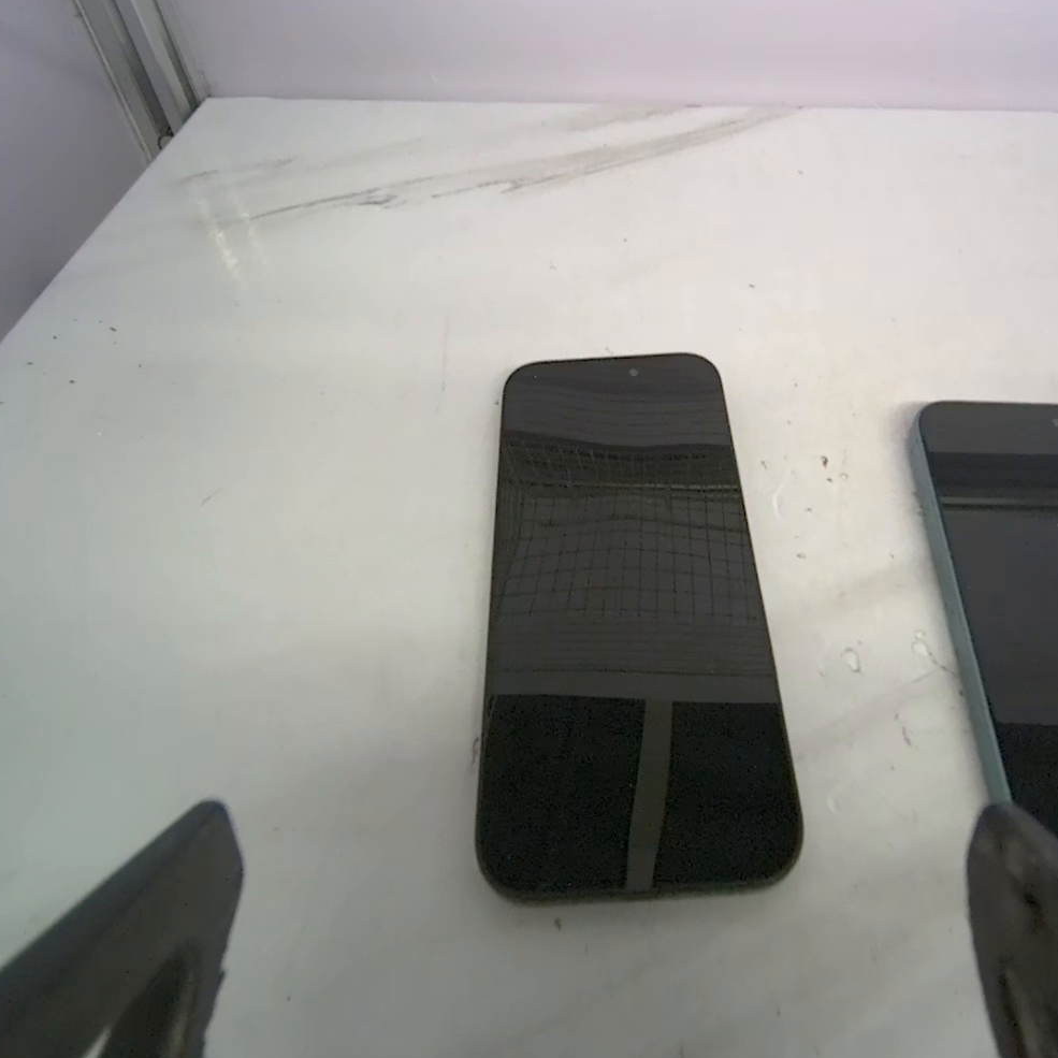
Looking at the black phone seen at (638, 791), how wide is it?
Answer:
About 2.8 inches
What is the longest dimension of the black phone seen at (638, 791)?
Answer:
About 5.7 inches
